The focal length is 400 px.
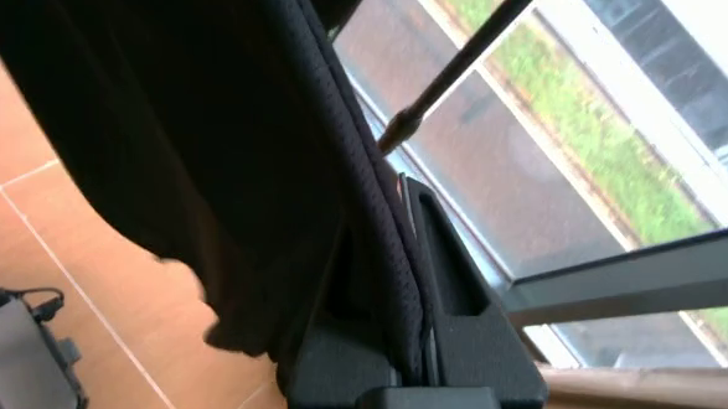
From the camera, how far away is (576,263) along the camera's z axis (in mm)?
1300

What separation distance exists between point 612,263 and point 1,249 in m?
1.582

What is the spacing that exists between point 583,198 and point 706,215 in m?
0.277

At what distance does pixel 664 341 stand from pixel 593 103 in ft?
2.317

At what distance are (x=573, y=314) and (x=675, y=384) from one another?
293 millimetres

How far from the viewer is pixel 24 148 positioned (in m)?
1.032

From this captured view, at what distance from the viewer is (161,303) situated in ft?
3.422

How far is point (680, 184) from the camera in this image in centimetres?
95.9

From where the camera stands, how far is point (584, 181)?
3.699 feet

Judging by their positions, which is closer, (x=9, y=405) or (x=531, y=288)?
(x=9, y=405)

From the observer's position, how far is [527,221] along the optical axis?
53.15 inches

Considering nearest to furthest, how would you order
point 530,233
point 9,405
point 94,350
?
point 9,405 → point 94,350 → point 530,233

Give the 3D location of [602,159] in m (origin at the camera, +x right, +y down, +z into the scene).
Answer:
(0.630, -0.118, 1.061)

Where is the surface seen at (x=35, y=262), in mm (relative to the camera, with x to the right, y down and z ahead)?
(-782, 137, 943)

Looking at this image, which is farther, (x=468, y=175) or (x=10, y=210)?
(x=468, y=175)

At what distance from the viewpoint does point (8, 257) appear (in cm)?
92.1

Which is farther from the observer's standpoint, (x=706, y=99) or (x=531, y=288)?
(x=531, y=288)

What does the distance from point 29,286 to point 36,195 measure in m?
0.238

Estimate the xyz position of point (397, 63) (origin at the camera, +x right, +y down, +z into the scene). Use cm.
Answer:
(11.8, -47.8, 138.4)

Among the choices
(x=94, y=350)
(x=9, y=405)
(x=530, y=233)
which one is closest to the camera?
(x=9, y=405)

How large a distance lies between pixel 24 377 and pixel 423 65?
125.3cm

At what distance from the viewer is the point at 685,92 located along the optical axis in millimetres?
857

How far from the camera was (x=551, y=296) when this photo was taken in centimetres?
123.8
